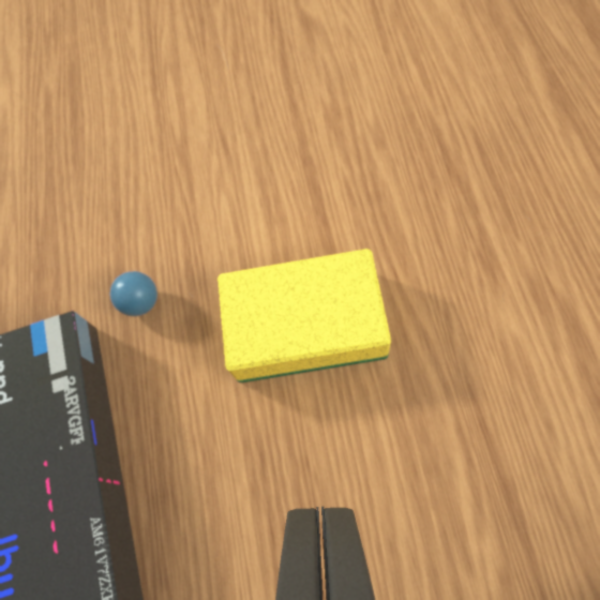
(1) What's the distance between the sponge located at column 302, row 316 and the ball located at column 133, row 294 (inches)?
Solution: 4.0
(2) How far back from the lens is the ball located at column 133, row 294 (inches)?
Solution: 12.6
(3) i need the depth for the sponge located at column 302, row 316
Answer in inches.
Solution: 11.8
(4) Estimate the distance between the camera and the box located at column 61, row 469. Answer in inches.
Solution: 11.0
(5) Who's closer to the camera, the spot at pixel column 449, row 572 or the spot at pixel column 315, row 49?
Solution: spot at pixel column 449, row 572
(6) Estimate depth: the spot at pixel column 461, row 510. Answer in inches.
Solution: 11.1
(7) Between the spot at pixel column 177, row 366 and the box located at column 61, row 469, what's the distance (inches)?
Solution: 3.3
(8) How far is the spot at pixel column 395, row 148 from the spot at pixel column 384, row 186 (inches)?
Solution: 1.2
